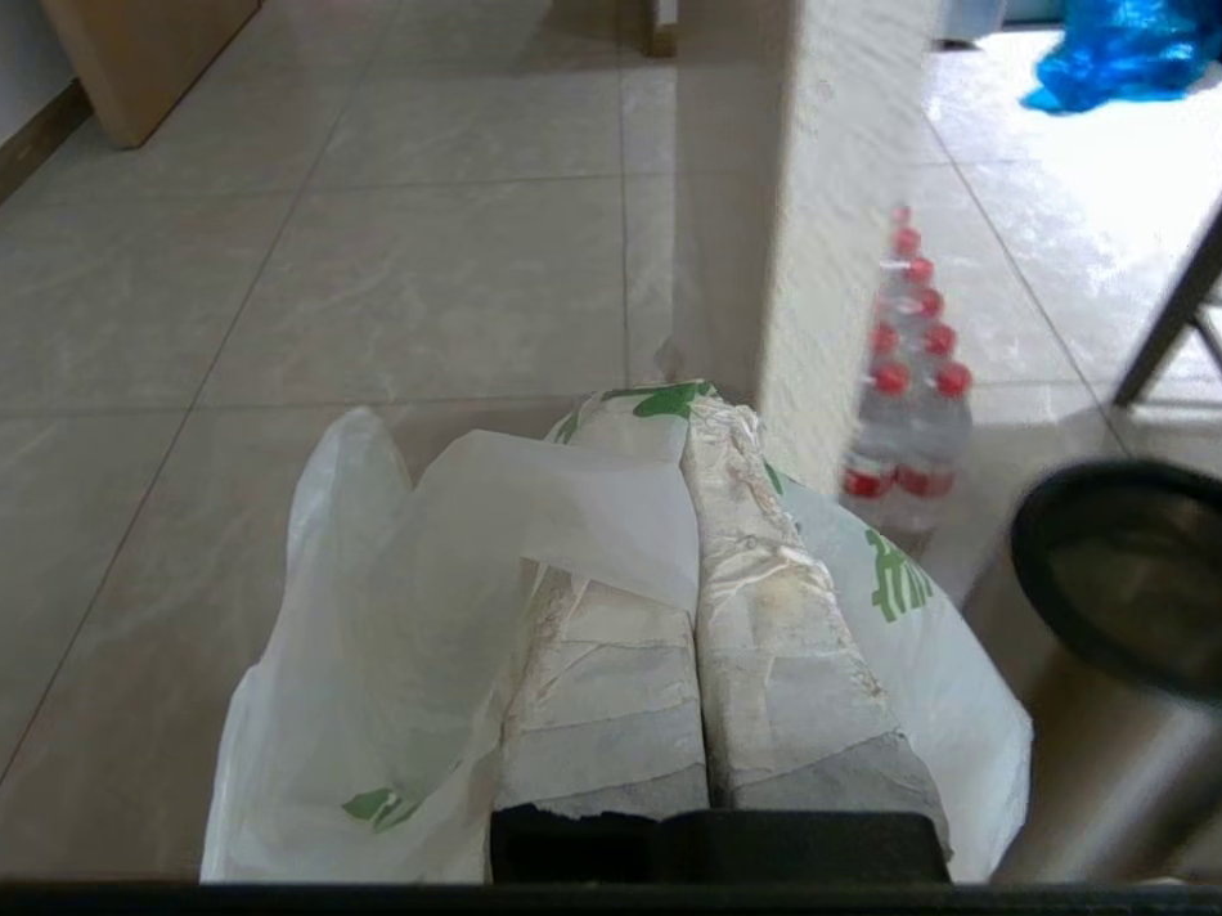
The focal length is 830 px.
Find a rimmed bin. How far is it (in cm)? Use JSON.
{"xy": [1166, 613], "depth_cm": 56.2}
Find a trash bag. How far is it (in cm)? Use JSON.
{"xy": [1137, 49], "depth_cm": 163.2}
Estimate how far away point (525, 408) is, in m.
1.115
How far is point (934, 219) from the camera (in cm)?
138.5
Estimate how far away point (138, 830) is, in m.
0.750
